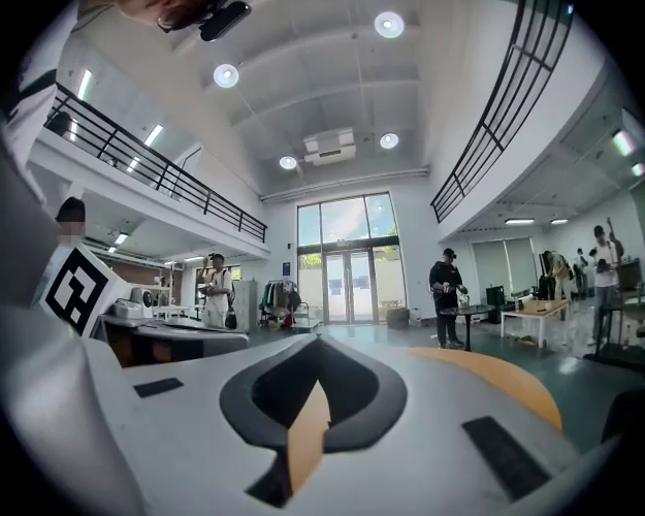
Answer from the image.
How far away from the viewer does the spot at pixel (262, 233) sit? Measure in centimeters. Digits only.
523.6
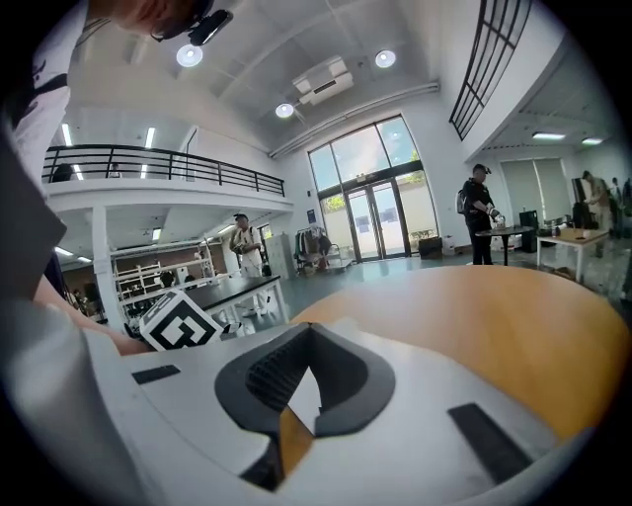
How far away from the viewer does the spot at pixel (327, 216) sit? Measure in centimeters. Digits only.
487.2
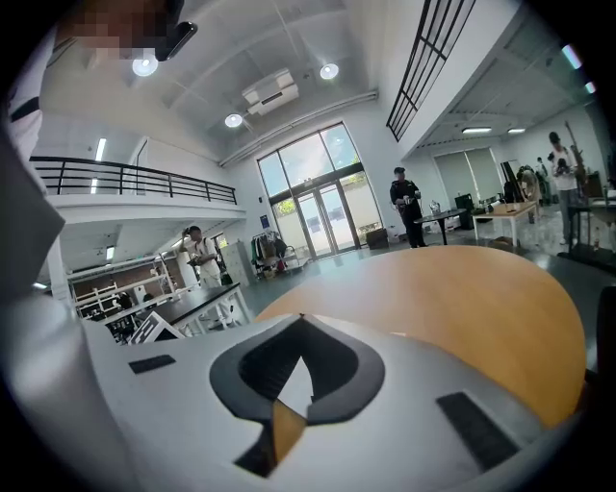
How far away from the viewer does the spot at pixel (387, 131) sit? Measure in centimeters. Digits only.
336.9
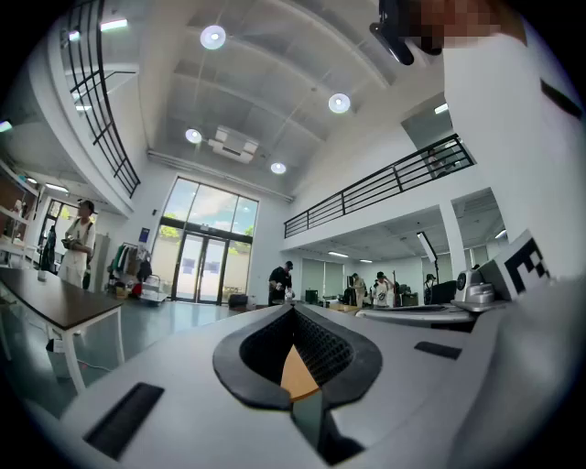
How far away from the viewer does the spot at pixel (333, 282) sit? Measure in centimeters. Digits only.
662.1
